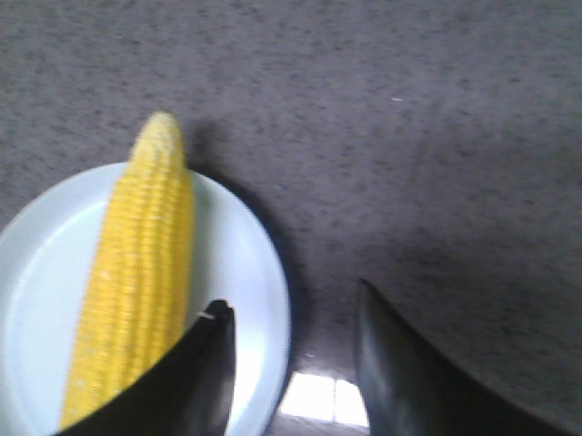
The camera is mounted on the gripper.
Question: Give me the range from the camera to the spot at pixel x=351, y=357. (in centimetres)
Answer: roughly 22.6cm

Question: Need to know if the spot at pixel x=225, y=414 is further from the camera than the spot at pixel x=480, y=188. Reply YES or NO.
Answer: NO

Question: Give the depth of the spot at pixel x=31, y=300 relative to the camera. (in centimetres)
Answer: roughly 26.3cm

